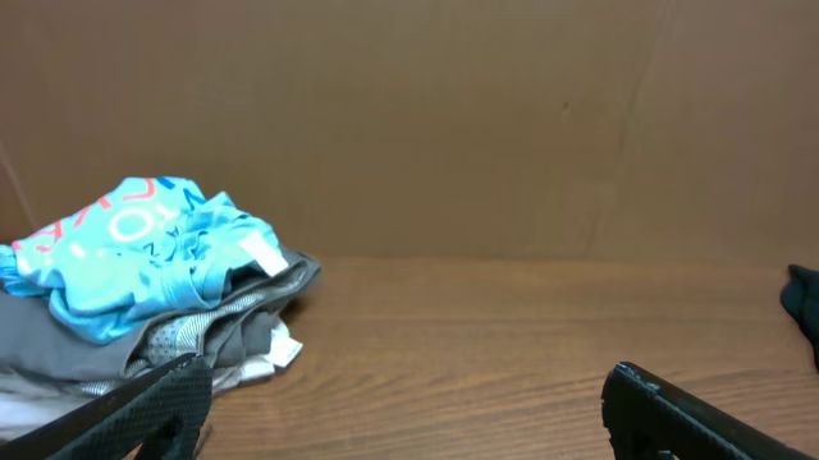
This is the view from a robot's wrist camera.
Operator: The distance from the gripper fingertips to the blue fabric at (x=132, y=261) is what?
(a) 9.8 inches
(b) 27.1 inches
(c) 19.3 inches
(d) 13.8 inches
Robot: d
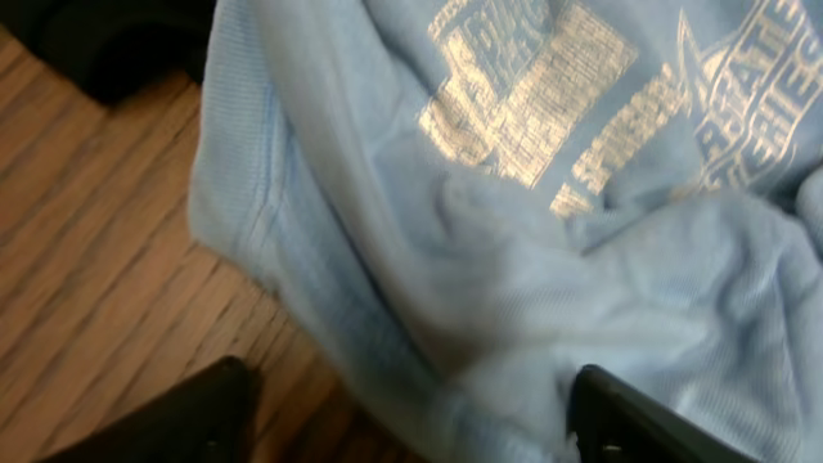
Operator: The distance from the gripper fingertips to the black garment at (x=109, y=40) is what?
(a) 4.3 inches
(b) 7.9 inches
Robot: a
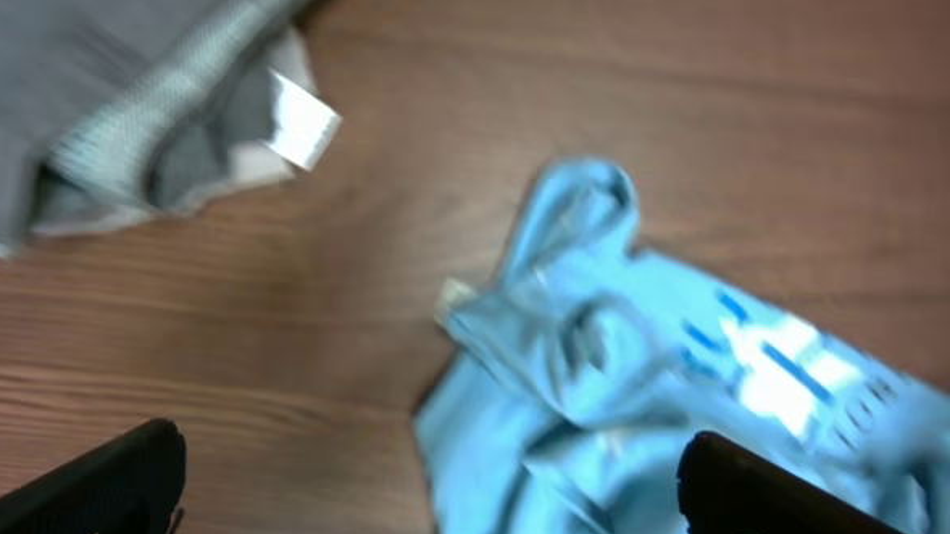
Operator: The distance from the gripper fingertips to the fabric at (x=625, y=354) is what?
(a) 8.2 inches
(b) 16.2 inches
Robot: a
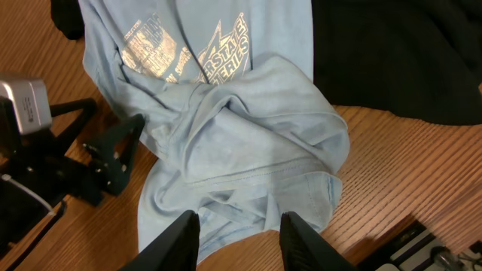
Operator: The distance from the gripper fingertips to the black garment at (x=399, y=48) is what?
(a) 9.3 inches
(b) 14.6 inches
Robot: a
